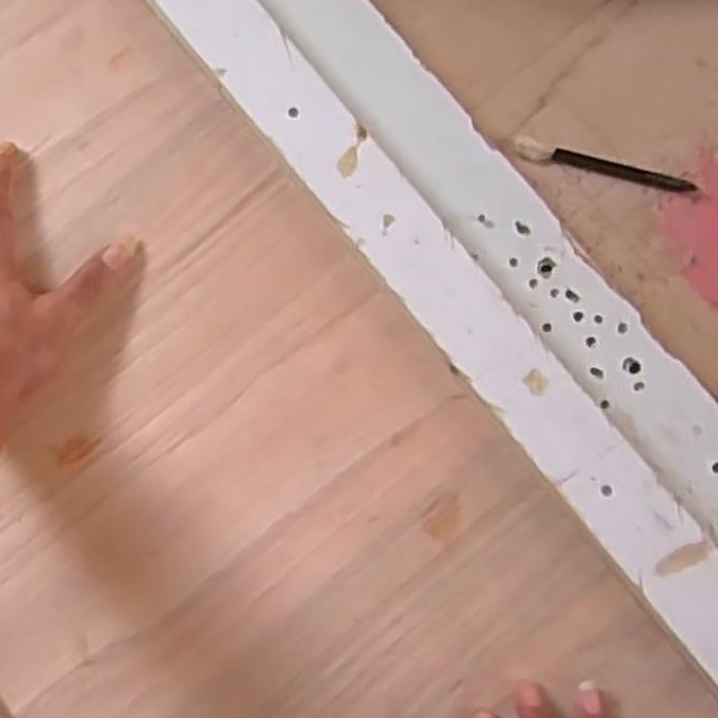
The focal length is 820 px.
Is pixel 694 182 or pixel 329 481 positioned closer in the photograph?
pixel 329 481

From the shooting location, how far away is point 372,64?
0.555 m

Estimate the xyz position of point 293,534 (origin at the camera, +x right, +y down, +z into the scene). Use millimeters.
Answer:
(-44, 112, 526)

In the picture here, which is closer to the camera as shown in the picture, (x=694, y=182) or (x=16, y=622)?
(x=16, y=622)

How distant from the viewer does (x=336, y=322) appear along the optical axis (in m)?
0.541

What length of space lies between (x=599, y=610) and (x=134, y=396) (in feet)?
1.059

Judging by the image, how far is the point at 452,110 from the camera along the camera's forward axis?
55.4 cm

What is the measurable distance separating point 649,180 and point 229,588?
388 mm

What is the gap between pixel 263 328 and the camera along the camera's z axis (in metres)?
0.539

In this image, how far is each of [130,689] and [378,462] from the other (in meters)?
0.214

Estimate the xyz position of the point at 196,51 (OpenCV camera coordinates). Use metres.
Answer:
(-0.109, -0.204, 0.533)

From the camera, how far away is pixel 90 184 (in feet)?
1.762

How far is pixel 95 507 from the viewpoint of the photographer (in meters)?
0.520

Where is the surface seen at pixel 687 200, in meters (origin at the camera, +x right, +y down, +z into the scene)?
(0.214, -0.106, 0.585)

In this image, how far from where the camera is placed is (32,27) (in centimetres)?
53.5

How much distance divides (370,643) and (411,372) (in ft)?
0.568

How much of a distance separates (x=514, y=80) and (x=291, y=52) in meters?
0.155

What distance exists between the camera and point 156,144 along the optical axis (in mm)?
540

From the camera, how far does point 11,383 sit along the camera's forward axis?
1.571 ft

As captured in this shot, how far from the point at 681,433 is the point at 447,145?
0.235 m
